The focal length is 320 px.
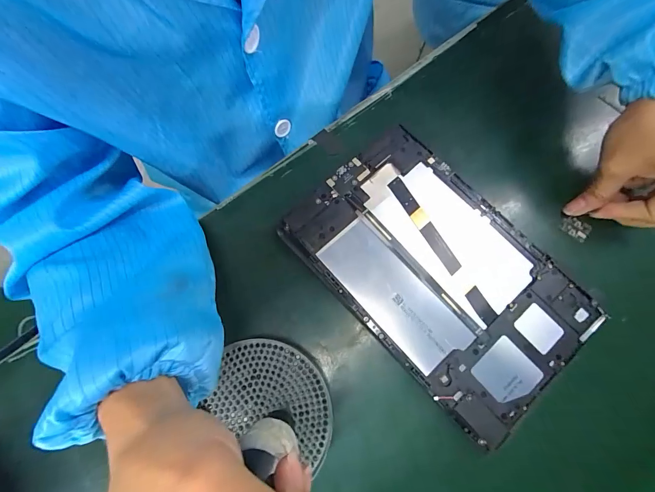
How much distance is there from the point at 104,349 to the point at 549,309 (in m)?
0.303

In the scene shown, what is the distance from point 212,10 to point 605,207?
33.4 centimetres

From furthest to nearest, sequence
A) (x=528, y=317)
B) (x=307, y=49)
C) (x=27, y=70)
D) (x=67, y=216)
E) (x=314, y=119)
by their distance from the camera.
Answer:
1. (x=314, y=119)
2. (x=307, y=49)
3. (x=528, y=317)
4. (x=67, y=216)
5. (x=27, y=70)

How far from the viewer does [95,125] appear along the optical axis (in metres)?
0.222

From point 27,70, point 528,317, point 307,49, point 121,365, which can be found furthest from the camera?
point 307,49

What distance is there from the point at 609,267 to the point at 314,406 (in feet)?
0.886

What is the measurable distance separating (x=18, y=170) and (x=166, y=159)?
0.101 metres

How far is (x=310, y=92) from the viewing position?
314 mm

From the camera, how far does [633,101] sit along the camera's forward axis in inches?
9.34

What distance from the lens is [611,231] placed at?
0.278 m

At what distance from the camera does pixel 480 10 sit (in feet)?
1.841

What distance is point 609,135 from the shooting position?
25.0 cm

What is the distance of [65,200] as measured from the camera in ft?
0.736

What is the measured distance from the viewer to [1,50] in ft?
0.579

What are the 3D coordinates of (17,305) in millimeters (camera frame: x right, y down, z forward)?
(-548, 105, 558)

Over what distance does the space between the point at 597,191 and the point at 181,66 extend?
1.153ft

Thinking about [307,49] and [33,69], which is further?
[307,49]

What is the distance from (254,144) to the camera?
13.68 inches

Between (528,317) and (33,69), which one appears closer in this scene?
(33,69)

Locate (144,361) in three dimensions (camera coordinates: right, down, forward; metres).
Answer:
(-0.089, 0.056, 0.153)

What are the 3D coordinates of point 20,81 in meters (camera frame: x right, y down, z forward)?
(-0.182, -0.097, 0.187)

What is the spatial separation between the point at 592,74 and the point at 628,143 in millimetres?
61

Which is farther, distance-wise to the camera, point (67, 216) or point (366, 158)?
point (366, 158)
